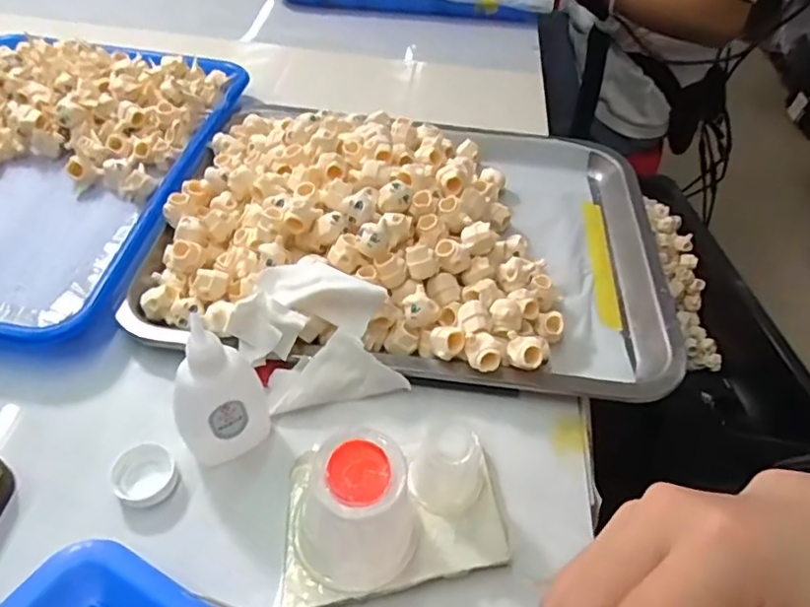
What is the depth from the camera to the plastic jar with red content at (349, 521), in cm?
25.6
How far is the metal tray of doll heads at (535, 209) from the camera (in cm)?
41.0
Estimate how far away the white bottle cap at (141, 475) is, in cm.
29.4
